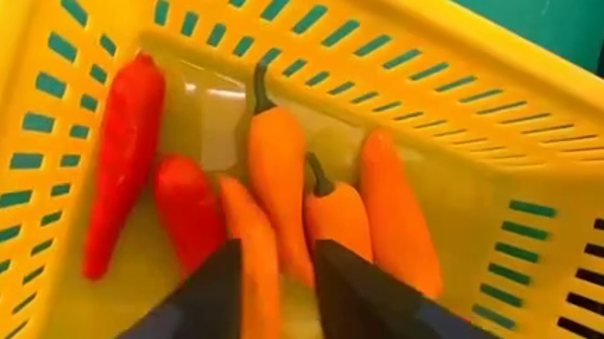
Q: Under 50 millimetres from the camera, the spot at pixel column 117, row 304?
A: No
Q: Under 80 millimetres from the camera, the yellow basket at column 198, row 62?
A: No
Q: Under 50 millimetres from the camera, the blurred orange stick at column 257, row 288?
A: No
